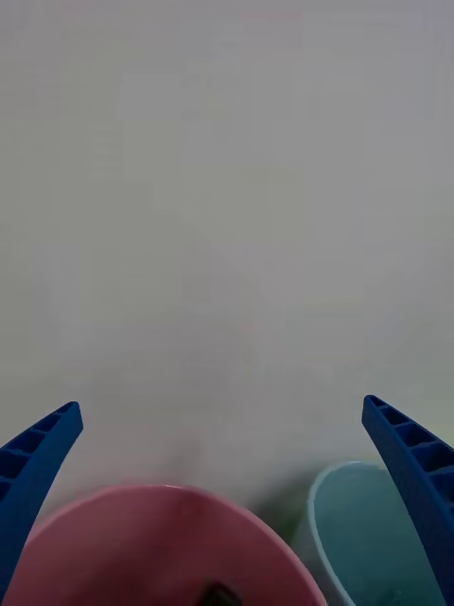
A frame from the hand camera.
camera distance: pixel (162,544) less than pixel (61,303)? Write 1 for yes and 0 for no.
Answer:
0
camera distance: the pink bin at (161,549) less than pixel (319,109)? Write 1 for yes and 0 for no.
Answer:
0
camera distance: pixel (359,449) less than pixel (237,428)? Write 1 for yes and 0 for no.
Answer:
0
